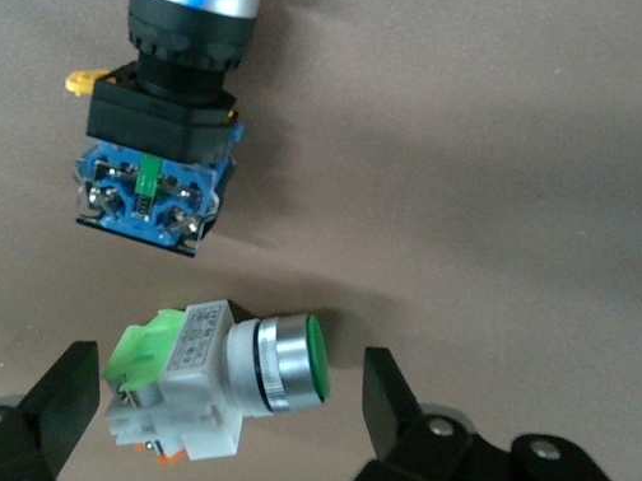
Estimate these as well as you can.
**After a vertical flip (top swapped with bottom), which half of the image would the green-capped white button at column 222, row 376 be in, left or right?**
left

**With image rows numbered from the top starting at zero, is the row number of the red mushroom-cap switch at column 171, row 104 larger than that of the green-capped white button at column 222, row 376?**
no

